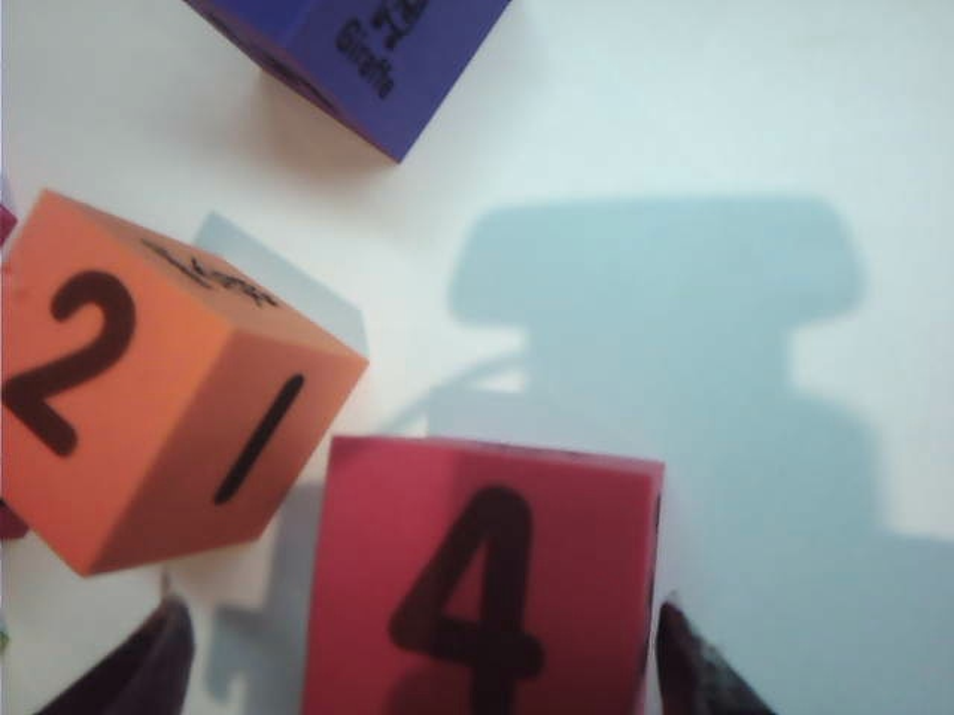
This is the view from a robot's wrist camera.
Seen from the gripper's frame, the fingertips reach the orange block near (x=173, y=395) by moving 4.5cm to the left, 1.5cm up and 3.2cm forward.
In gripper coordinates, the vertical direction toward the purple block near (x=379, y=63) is up.
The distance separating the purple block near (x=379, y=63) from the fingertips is 10.8cm.
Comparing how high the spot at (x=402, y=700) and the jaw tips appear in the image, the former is lower.
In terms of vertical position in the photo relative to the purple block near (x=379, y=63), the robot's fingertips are further down.
